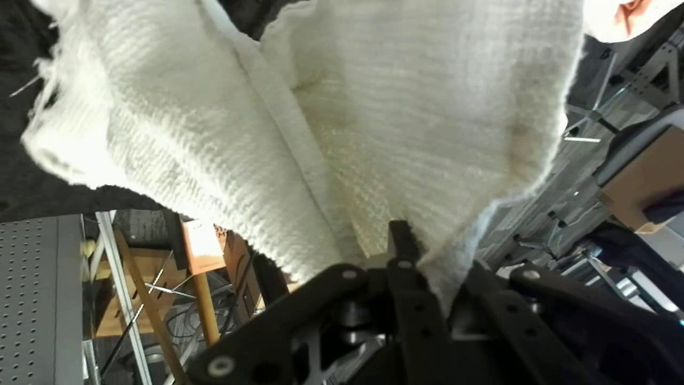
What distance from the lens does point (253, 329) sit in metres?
0.096

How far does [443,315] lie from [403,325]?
0.038 feet

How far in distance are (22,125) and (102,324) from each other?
1684 millimetres

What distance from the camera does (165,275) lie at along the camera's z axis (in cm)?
170.0

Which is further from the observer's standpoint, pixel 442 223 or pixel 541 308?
pixel 442 223

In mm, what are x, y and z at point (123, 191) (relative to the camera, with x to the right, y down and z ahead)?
(-251, -4, 448)

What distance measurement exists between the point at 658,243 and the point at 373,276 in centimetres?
530.1

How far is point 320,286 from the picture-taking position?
114 millimetres

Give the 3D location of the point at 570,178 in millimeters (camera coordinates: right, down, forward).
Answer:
(1679, -124, 2905)

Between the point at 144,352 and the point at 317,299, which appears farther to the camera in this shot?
the point at 144,352

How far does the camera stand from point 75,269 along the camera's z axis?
1.030 metres

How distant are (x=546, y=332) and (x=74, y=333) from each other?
110.4 centimetres

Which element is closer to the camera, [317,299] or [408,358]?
[408,358]

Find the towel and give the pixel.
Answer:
[437,95]

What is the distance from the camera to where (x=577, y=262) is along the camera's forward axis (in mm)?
4323

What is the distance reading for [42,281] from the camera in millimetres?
980

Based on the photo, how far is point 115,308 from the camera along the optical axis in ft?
5.590

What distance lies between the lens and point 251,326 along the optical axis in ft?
0.318
